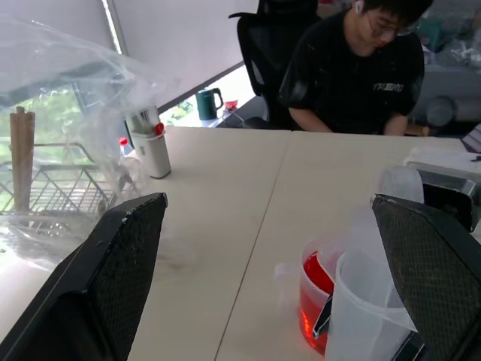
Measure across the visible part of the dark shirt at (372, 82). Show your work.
True size ≈ 42.6 cm
Opposite edges: (294, 56), (418, 97)
Size in the image = √((418 - 294)² + (97 - 56)²) = 131 px
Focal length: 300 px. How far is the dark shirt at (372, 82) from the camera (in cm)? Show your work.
Depth = focal length × true size / size in the image = 300 × 42.6 / 131 = 97.6 cm
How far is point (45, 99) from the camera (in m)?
0.336
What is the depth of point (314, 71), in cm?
93.5
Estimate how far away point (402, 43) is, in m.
0.895
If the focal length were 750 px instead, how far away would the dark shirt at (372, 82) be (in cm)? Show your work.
Depth = focal length × true size / size in the image = 750 × 42.6 / 131 = 243.9 cm
